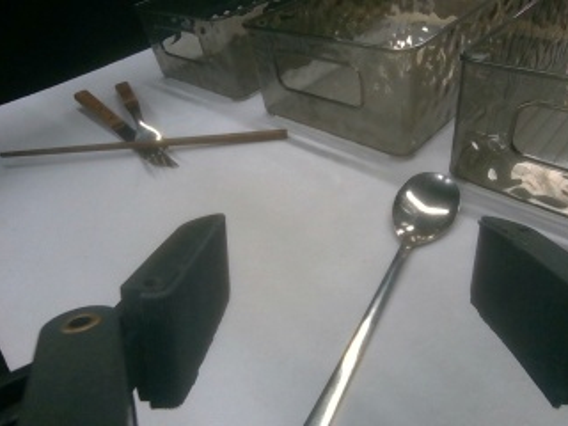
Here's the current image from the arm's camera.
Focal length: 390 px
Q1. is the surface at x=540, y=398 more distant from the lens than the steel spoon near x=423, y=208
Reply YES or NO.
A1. NO.

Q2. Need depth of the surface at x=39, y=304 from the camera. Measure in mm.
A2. 228 mm.

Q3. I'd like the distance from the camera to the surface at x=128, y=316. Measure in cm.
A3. 6.7 cm.

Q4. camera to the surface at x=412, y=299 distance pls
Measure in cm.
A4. 18.2 cm.

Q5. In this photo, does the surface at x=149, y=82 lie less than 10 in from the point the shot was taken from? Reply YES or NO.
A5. NO.

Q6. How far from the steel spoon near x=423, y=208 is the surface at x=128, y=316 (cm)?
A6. 18.8 cm.

